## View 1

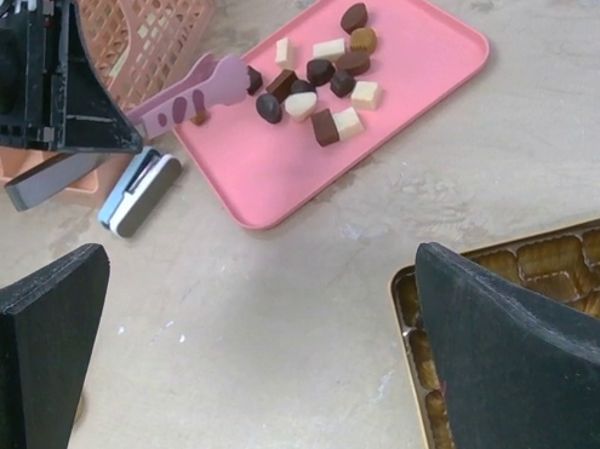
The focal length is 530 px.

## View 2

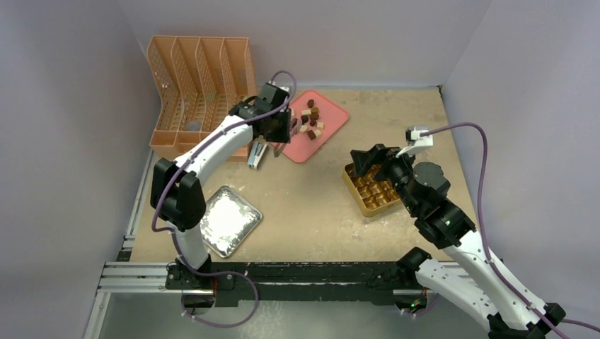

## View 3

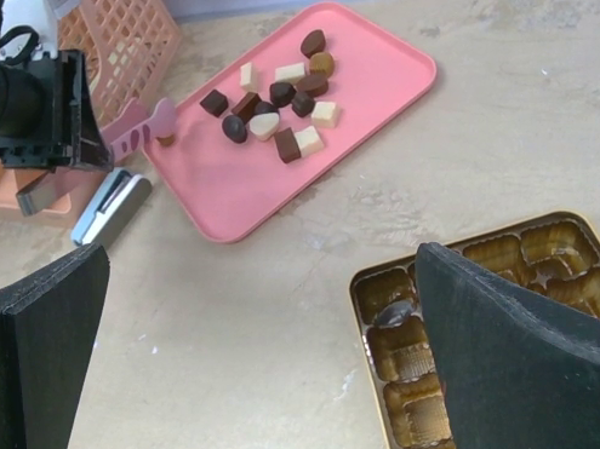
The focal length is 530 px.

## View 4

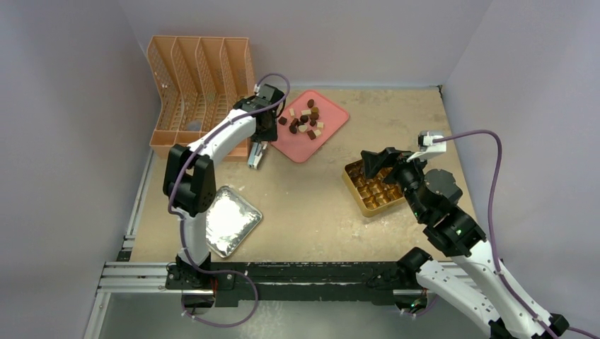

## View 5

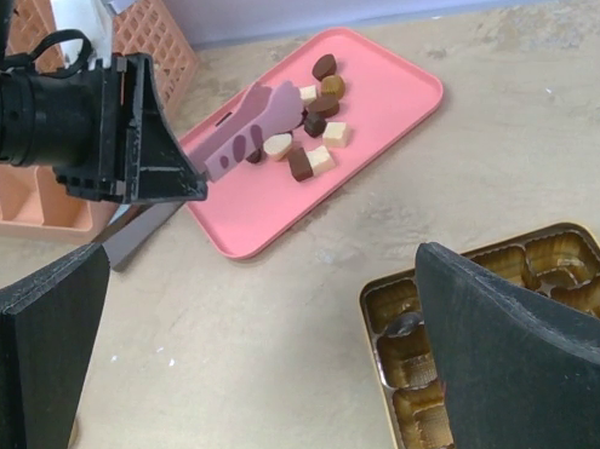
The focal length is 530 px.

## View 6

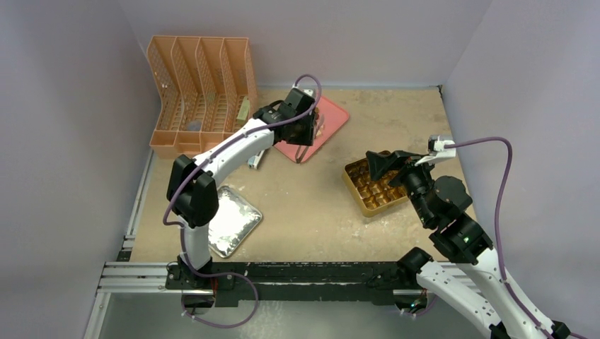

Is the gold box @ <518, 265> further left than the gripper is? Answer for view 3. no
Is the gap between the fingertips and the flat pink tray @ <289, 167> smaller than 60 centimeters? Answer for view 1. yes
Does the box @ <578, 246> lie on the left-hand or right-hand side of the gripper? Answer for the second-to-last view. Looks like right.
